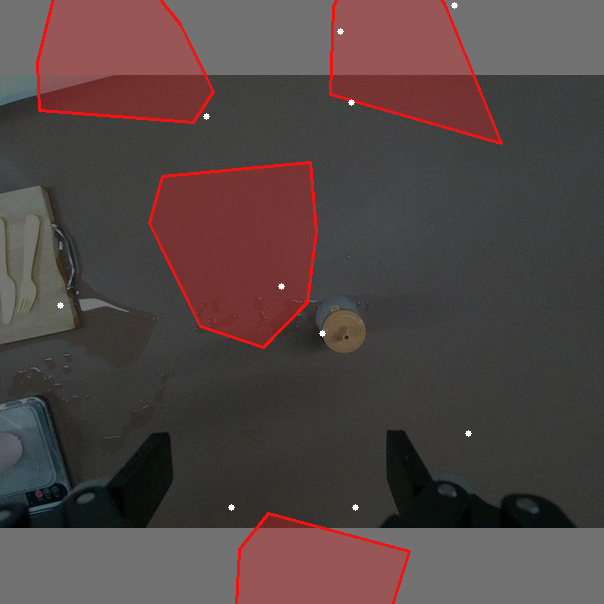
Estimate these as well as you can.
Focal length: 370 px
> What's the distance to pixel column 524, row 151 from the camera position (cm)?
Pixel column 524, row 151 sits about 57.2 centimeters away.
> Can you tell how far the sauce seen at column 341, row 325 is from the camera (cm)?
Looks like 44.2 centimeters.
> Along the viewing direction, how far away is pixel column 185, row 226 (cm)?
Pixel column 185, row 226 sits about 60.0 centimeters away.
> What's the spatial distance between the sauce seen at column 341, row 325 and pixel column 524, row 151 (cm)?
It comes to 42.4 centimeters.
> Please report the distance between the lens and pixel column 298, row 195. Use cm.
Estimated at 59.0 centimeters.
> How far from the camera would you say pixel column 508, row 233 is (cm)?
Estimated at 58.3 centimeters.
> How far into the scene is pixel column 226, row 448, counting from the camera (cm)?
It's about 62.8 centimeters away.
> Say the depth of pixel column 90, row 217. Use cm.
Approximately 60.3 centimeters.
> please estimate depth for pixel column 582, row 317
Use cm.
Roughly 59.1 centimeters from the viewpoint.
